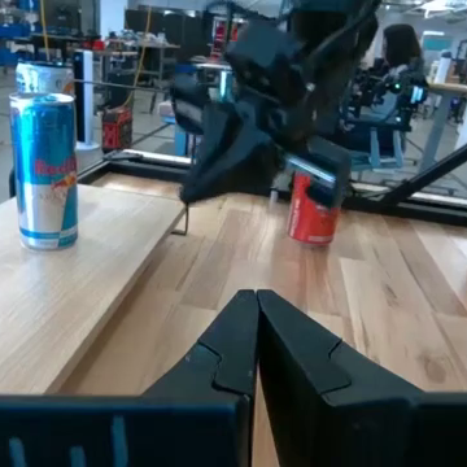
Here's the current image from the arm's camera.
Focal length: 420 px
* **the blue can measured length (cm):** 13.9
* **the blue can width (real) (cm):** 5.2
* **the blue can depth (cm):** 35.3
